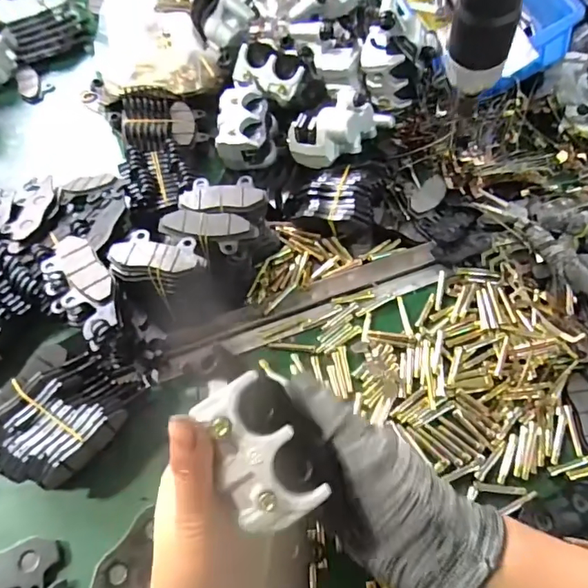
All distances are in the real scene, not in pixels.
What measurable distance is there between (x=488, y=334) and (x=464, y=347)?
1.13 inches

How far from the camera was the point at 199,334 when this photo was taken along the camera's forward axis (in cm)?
42.1

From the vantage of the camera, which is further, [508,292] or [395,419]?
[508,292]

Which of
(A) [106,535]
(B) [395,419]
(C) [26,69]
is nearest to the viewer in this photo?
(A) [106,535]

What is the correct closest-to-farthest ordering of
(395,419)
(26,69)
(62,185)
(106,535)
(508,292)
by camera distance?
(106,535) < (395,419) < (508,292) < (62,185) < (26,69)

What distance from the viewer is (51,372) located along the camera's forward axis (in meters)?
0.374

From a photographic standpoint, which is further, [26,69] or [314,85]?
[26,69]

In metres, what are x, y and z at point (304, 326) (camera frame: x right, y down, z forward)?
(0.010, 0.029, 0.442)

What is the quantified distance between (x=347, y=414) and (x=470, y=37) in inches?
10.42

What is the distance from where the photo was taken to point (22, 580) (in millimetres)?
337

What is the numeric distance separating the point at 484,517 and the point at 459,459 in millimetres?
143

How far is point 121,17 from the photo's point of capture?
608mm

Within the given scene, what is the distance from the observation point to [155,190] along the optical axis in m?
0.478

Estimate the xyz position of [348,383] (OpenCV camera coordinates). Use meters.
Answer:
(0.047, 0.077, 0.417)

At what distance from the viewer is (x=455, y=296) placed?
46.1 cm

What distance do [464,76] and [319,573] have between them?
374mm

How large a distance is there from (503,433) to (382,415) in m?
0.100

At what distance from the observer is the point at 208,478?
230mm

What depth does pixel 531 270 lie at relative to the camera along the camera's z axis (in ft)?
1.499

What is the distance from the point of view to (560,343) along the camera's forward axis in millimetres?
426

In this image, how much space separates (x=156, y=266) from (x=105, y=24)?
16.21 inches

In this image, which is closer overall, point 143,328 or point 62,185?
point 143,328

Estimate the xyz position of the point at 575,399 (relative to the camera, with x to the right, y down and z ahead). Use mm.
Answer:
(243, 91, 415)
